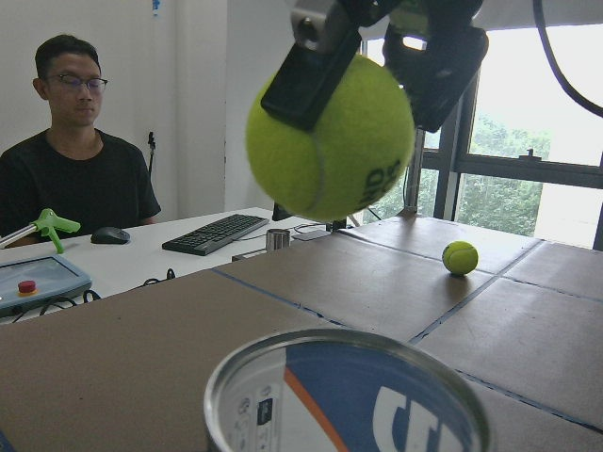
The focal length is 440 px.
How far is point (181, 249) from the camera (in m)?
1.23
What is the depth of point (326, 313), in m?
0.66
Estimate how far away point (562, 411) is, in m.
0.46
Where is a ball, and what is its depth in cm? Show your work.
Position in the image: (459, 256)
Edge pixels: (442, 258), (478, 258)
Span in pixels = 478 - 442 = 36 px
True span ≈ 6.5 cm
Distance from the camera = focal length * true span / span in pixels = 440 * 6.5 / 36 = 79.4 cm
